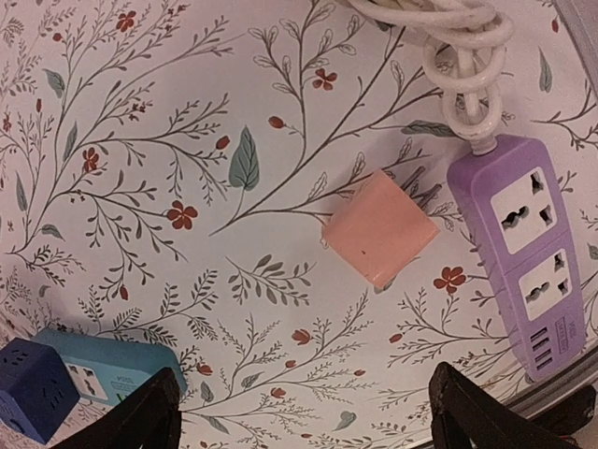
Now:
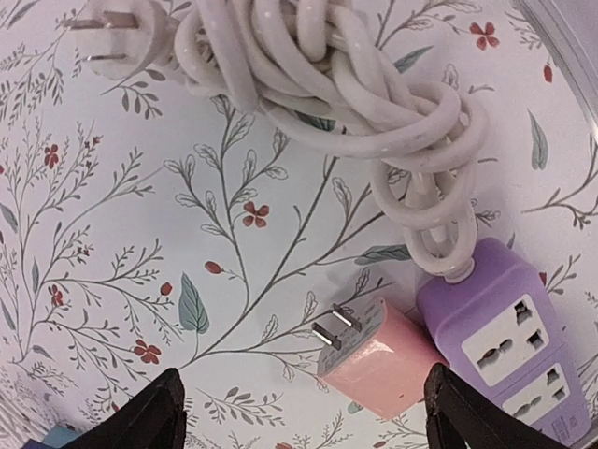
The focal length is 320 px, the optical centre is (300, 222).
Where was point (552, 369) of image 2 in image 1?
[559, 255]
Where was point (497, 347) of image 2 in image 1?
[517, 212]
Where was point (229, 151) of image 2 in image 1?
[310, 27]
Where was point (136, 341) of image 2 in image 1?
[173, 203]
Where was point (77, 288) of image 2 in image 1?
[119, 148]
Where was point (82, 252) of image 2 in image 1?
[138, 108]
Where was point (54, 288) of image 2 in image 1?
[91, 151]
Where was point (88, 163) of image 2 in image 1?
[168, 26]
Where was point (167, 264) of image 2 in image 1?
[231, 117]
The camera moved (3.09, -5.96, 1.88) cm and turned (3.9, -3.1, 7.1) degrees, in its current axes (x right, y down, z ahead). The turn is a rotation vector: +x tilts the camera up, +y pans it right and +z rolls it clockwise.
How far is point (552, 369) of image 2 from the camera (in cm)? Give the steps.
Same point in image 1: (559, 255)
Lens distortion: too large to triangulate
Estimated depth ≈ 10.6 cm
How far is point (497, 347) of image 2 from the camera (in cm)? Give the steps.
Same point in image 1: (517, 212)
Lens distortion: too large to triangulate
Estimated depth ≈ 10.4 cm
